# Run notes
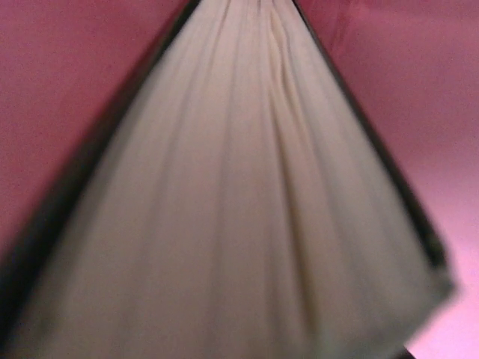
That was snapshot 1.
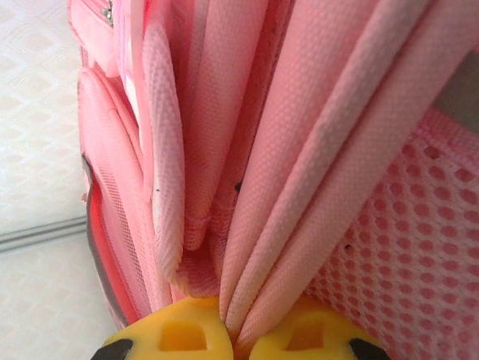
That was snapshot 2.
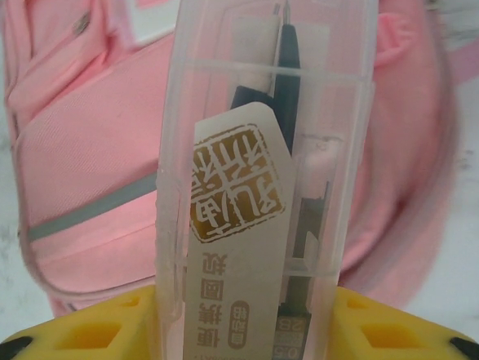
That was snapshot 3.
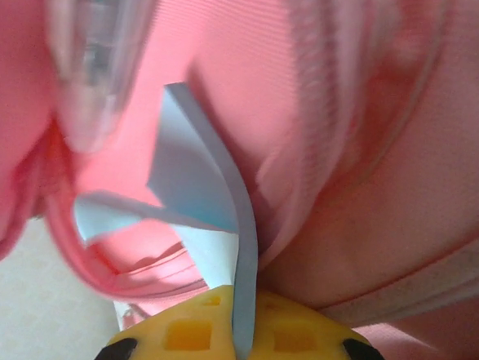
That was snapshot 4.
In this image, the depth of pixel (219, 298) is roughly 8.2 cm.
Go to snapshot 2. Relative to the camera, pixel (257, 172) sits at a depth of 6.3 cm.
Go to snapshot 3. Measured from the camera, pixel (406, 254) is 22.8 cm away.
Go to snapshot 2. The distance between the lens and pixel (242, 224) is 6.7 cm.
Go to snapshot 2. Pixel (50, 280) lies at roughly 71.0 cm from the camera.
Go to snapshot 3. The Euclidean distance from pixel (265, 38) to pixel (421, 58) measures 17.7 cm.
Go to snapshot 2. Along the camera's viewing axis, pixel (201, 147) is 7.3 cm out.
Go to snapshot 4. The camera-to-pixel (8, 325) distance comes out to 62.1 cm.
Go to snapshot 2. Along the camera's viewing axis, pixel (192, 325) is 7.1 cm out.
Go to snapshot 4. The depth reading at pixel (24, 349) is 62.9 cm.
